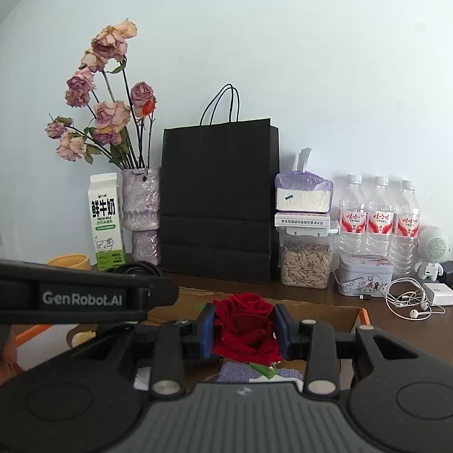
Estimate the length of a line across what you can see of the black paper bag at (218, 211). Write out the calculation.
True span ~ 32.7 cm
Opposite edges: (218, 278), (220, 123)
Span in the image = sqrt((220 - 218)**2 + (278 - 123)**2) = 155 px
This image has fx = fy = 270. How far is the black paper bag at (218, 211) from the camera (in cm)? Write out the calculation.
Depth = focal length * true span / span in the image = 270 * 32.7 / 155 = 57.0 cm
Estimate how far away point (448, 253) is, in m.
0.514
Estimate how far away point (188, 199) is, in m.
0.552
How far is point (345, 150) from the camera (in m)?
0.534
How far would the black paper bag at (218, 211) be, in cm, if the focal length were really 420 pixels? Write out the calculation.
Depth = focal length * true span / span in the image = 420 * 32.7 / 155 = 88.6 cm
